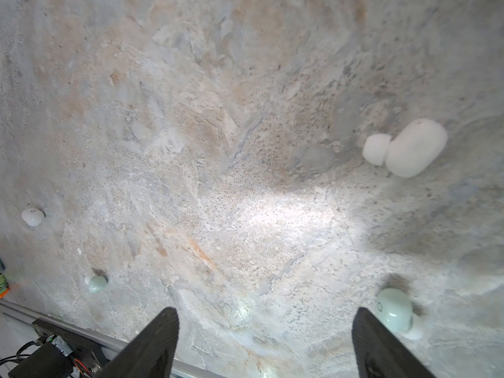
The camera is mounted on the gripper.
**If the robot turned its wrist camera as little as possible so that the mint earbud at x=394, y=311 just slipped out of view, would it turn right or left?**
Left

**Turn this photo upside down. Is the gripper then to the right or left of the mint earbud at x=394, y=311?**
Right

